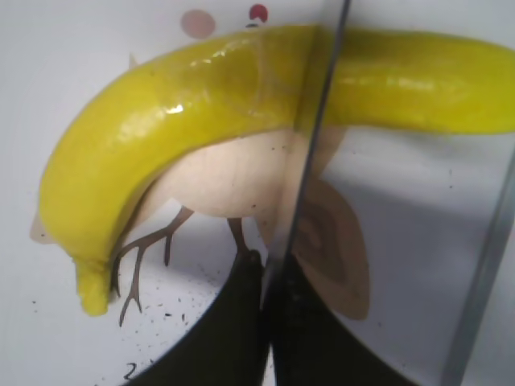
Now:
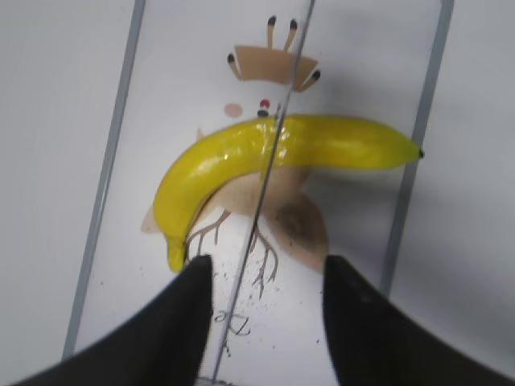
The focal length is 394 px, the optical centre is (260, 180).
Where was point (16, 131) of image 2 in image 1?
out of view
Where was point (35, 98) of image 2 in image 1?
out of view
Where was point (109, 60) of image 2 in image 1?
out of view
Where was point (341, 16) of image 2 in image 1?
out of view
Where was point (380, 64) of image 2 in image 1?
out of view
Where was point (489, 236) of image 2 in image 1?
out of view
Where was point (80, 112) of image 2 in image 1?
out of view
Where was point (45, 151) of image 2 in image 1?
out of view
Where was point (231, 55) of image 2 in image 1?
out of view
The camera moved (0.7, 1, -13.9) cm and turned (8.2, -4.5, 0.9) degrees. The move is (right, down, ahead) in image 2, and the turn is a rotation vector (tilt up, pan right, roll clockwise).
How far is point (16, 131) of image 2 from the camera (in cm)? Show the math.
Match in image 1: out of view, so can't triangulate
Estimated depth ~ 30.7 cm
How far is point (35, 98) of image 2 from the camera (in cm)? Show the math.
Match in image 1: out of view, so can't triangulate
Estimated depth ~ 30.5 cm
